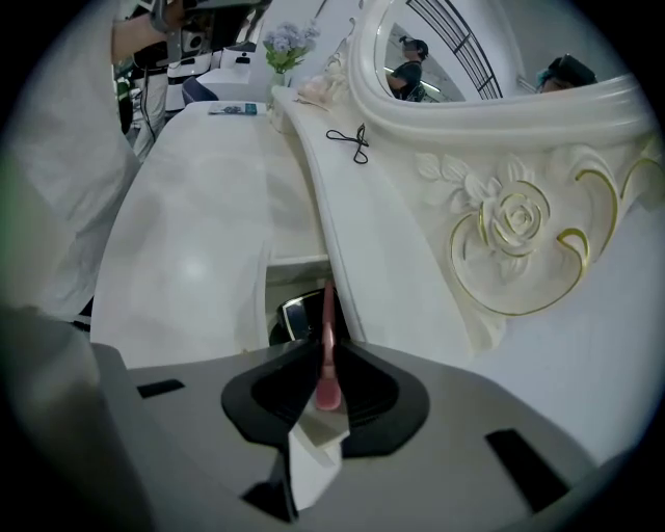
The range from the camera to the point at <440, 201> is 15.4 centimetres.
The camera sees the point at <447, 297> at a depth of 14.9 centimetres.
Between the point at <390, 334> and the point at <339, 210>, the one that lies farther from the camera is the point at <339, 210>.
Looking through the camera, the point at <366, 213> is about 15.2 centimetres away.
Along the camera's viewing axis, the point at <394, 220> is 16.7 centimetres out.
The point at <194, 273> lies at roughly 15.8 centimetres from the camera.
